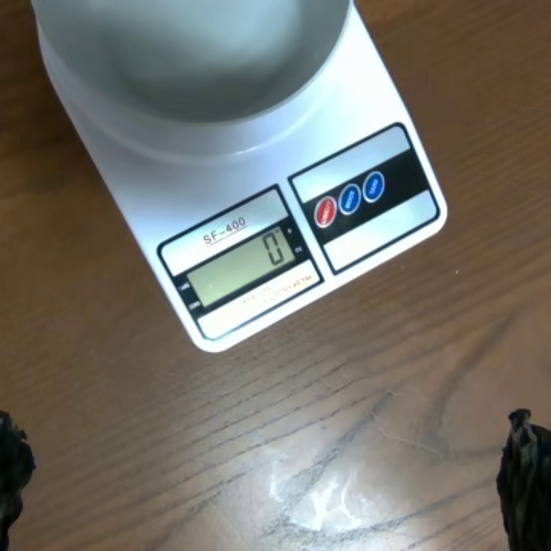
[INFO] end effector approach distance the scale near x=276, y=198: 6.6 in.
